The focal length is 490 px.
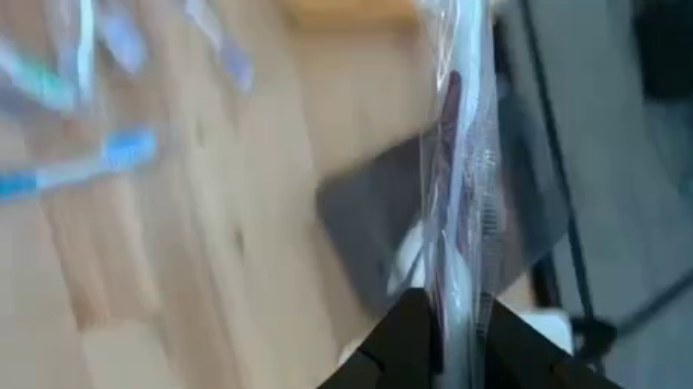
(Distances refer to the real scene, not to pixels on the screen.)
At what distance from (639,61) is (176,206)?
113.25 inches

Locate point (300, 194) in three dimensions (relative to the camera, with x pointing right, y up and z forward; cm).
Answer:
(-3.3, -0.1, 37.3)

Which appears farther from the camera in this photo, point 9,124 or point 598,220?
point 598,220

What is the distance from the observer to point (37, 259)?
0.28 meters

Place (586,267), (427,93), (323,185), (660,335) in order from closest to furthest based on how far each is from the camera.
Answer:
(323,185) → (427,93) → (586,267) → (660,335)

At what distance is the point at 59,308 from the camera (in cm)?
28.4

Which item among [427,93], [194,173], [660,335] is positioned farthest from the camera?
[660,335]

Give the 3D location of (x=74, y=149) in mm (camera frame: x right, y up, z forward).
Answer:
(-153, 25, 299)

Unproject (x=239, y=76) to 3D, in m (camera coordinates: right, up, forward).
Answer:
(-0.073, 0.082, 0.360)

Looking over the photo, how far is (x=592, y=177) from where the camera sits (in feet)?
7.07

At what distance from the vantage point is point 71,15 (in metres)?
0.30

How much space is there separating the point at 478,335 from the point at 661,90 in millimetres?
3013

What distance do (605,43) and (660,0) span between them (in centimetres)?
45.2

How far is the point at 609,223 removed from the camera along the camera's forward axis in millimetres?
2179

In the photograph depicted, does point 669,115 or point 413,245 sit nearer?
point 413,245

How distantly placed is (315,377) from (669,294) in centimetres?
275.2

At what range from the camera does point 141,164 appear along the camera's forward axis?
0.32 m

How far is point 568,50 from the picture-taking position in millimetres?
2171

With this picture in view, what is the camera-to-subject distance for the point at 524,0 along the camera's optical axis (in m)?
2.04

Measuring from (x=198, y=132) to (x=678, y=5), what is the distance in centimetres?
286.8

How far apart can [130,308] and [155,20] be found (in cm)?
18.1

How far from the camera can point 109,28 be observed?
309mm

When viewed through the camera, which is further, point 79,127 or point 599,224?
point 599,224
